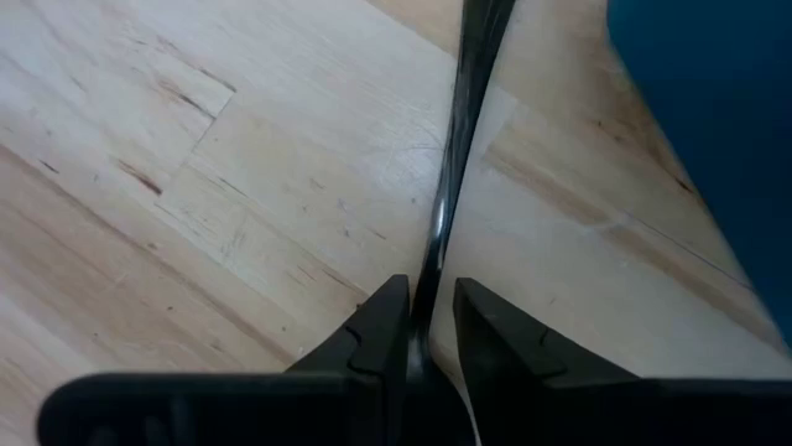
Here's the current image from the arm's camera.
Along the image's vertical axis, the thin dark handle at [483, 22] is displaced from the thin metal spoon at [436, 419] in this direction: up.
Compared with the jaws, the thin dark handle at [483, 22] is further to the right in the image.
